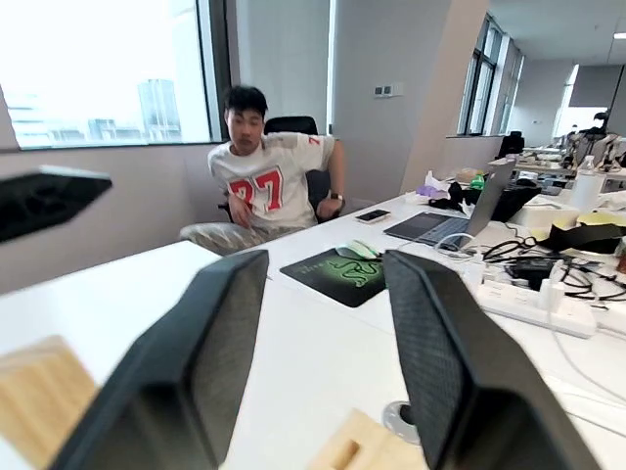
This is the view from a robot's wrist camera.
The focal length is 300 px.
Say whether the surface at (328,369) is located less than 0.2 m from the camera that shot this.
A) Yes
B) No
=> B
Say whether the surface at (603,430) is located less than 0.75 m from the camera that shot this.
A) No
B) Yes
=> B
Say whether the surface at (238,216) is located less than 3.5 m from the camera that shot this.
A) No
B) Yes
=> B
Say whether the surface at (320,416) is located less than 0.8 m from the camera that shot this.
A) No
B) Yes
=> B
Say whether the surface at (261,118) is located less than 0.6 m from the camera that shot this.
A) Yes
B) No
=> B
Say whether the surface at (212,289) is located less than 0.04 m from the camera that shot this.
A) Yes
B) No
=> B
